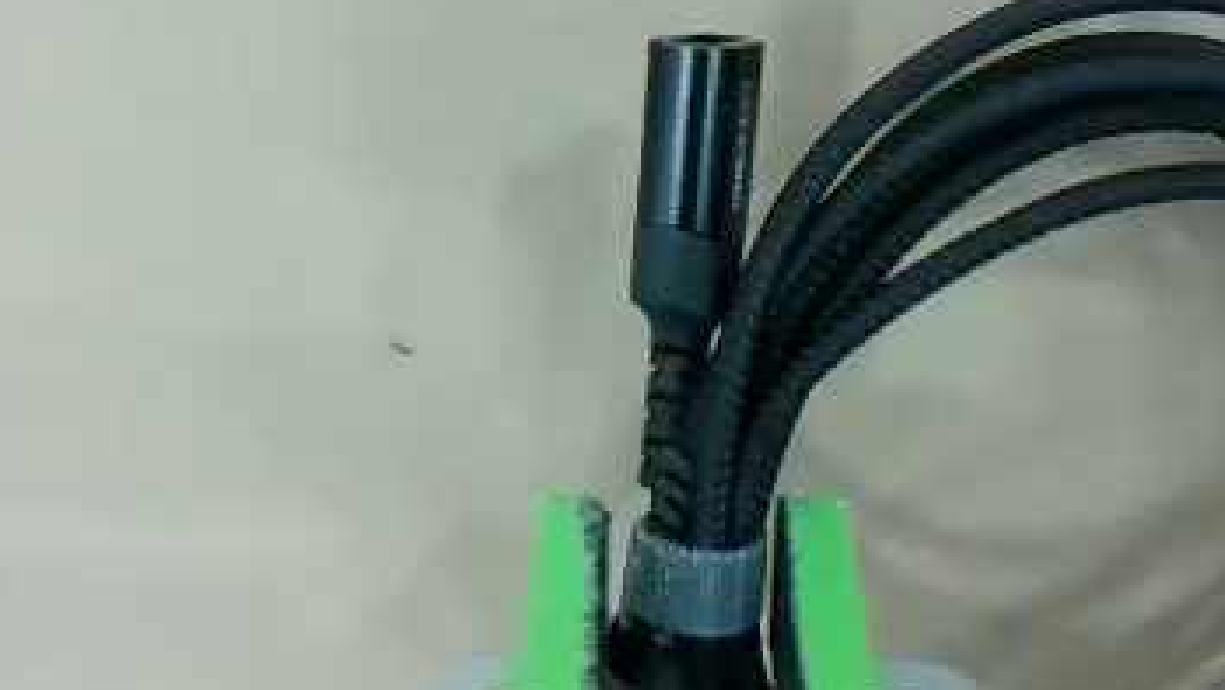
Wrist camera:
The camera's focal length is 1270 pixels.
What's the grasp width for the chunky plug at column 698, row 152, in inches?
0.5

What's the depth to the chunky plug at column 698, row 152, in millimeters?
129

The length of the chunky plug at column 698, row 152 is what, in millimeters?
33

